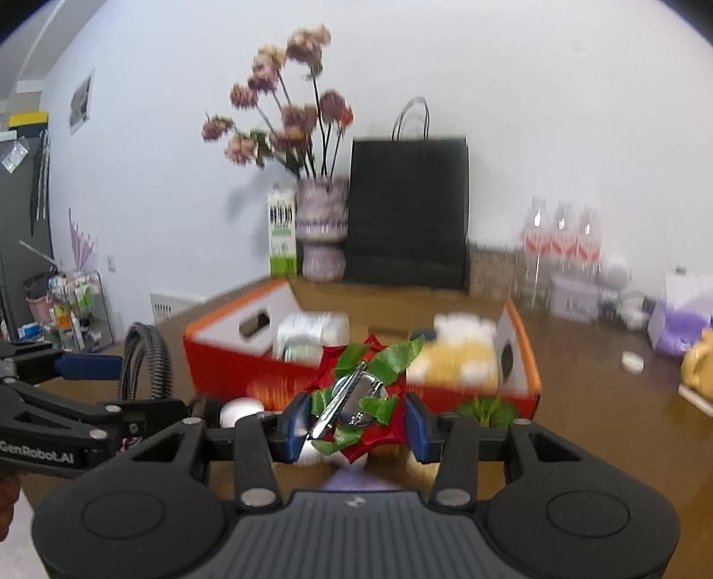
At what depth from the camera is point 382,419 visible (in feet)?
0.445

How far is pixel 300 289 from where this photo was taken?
0.497 metres

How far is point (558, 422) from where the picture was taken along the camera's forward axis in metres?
0.279

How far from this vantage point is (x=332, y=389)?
0.144 m

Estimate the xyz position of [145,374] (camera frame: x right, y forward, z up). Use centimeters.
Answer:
(-27.3, 35.9, -6.8)

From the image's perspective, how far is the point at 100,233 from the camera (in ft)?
4.238

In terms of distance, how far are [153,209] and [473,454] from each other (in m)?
1.394

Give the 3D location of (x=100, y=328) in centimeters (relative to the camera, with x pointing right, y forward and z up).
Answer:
(-151.4, 152.5, -4.0)

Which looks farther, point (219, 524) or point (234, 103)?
point (234, 103)

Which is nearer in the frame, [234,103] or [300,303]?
[300,303]

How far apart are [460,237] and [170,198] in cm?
102.3

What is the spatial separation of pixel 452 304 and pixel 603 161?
540 mm

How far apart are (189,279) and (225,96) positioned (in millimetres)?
664

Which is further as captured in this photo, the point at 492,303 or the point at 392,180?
the point at 392,180

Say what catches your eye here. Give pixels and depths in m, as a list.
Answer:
- yellow plush toy (455,356): 0.259 m
- red-and-green foil ornament (357,397): 0.141 m

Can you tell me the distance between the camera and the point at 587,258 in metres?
0.574

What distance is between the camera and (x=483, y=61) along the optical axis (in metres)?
0.540

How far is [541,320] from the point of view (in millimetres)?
536
